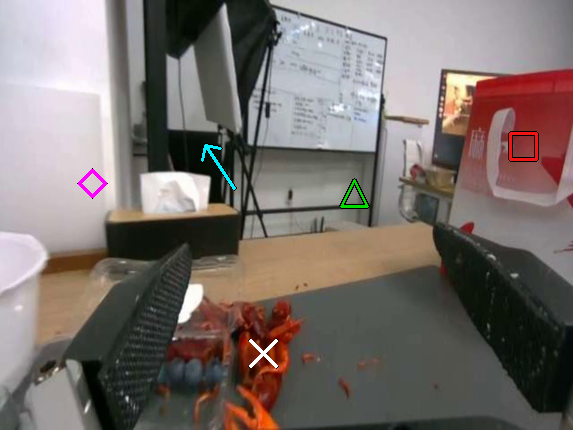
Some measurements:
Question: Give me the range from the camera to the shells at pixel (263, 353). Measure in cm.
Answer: The depth is 33.0 centimeters.

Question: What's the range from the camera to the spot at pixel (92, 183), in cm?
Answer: Roughly 50.9 centimeters from the viewpoint.

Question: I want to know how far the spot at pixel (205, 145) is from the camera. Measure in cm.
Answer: That's 244.8 centimeters.

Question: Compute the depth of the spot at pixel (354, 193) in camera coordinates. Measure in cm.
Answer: Somewhere near 331.7 centimeters.

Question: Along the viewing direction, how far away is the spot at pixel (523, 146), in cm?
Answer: 44.9 centimeters.

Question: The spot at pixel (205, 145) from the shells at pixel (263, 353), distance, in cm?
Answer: About 229.1 centimeters apart.

